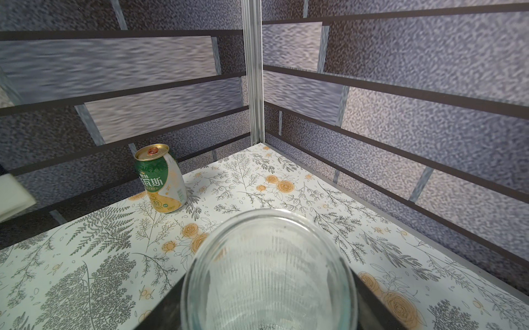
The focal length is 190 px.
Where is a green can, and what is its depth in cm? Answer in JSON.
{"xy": [157, 165], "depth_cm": 30.9}
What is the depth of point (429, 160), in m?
0.300
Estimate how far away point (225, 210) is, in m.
0.368
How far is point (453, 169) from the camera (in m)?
0.280
